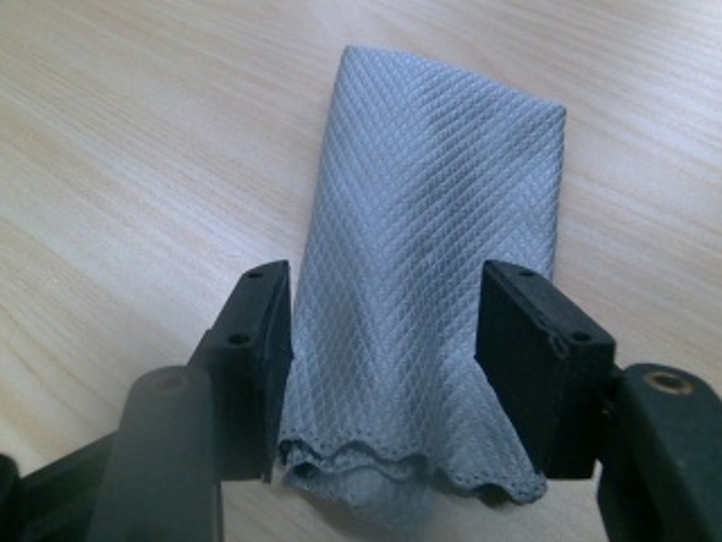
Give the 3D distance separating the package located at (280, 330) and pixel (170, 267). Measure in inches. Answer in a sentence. I'd need a view that shows the package, and this one doesn't.
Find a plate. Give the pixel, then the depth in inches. I don't see the plate anywhere in the frame.
